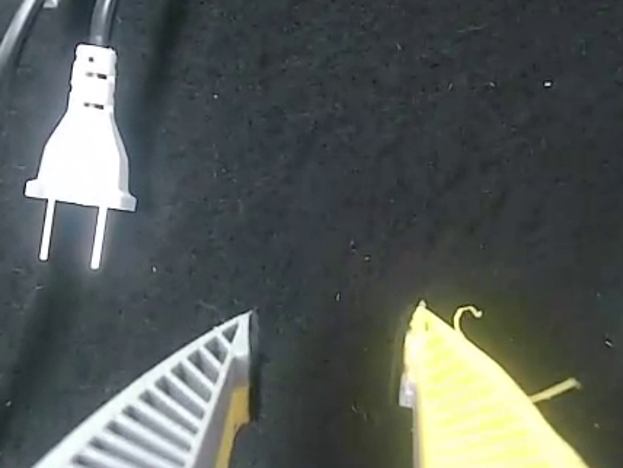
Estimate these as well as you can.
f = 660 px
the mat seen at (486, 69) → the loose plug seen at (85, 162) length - 4.2 inches
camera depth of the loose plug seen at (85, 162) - 6.1 inches
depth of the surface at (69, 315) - 6.3 inches
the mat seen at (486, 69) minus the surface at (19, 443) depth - 1.0 inches
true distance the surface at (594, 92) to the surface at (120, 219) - 5.1 inches
